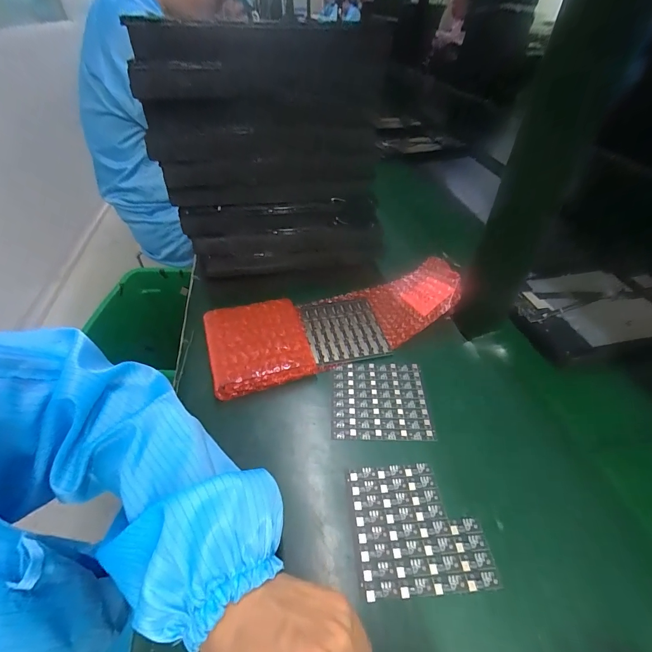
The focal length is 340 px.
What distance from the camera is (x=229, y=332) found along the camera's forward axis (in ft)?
1.310

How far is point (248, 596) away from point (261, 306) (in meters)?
0.304

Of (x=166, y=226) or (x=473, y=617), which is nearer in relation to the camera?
(x=473, y=617)

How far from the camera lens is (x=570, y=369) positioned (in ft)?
1.263

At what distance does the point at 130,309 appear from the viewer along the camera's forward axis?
0.815 meters

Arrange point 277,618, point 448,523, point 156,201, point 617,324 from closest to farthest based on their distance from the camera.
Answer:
point 277,618, point 448,523, point 617,324, point 156,201

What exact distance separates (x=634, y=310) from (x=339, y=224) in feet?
1.303

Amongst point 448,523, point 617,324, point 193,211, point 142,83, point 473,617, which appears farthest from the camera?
point 617,324

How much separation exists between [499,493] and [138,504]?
0.289m

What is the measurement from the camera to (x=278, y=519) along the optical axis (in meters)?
0.239

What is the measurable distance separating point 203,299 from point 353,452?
0.345m

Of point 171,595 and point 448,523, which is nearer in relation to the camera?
point 171,595

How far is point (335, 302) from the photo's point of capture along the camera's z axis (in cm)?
47.8

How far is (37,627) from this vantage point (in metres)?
0.210

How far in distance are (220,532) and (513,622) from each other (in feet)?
0.691

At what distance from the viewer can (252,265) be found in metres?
0.440

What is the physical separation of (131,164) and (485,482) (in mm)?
985

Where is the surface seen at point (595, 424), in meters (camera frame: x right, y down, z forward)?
(0.278, 0.101, 0.351)

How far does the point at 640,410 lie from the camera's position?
0.367 m

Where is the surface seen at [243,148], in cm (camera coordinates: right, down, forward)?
(-8.9, -19.1, 36.5)

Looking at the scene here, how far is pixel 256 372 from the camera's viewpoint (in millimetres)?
354

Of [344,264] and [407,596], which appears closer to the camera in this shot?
[407,596]

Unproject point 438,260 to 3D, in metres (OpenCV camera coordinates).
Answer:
(0.160, -0.093, 0.486)
